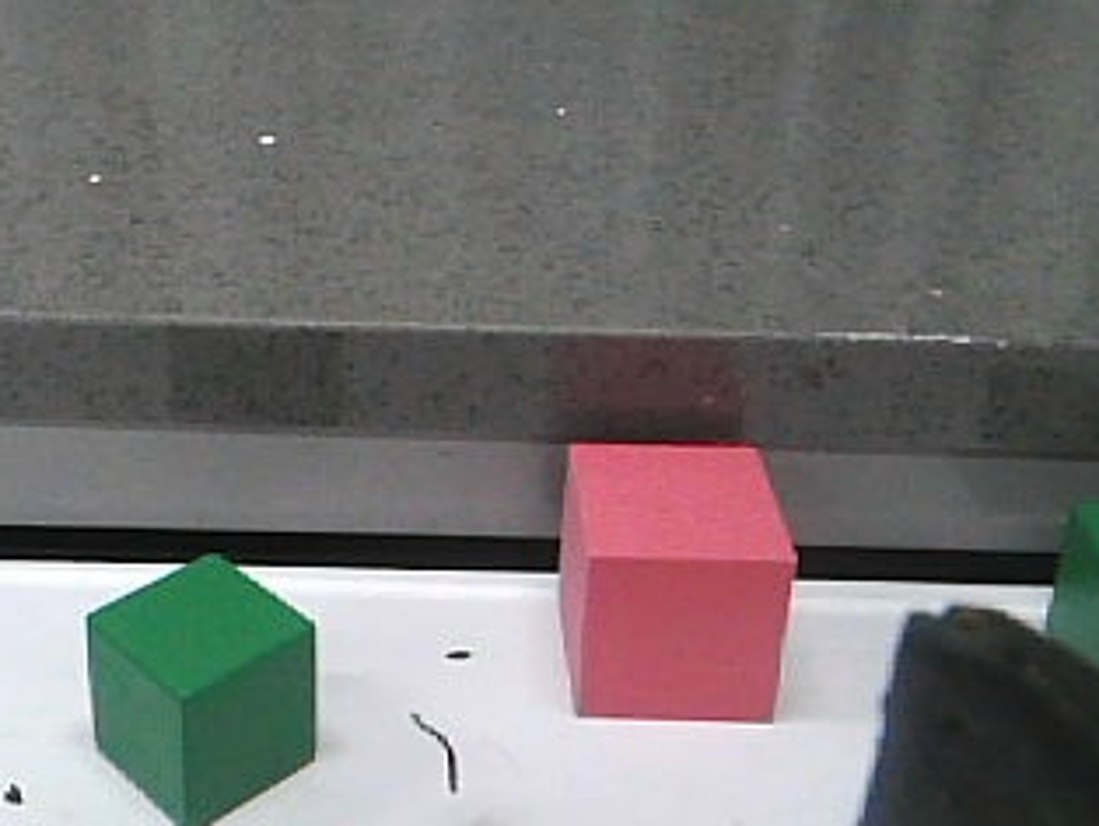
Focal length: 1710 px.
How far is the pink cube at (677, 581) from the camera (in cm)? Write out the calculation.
True size ≈ 8.2 cm
Endpoints: (677, 446), (677, 719)
Size in pixels = 719 − 446 = 273 px
Depth = focal length × true size ÷ size in pixels = 1710 × 8.2 ÷ 273 = 51.4 cm
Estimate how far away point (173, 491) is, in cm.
58.1
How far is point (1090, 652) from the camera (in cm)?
51.6
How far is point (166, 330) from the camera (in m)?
0.55
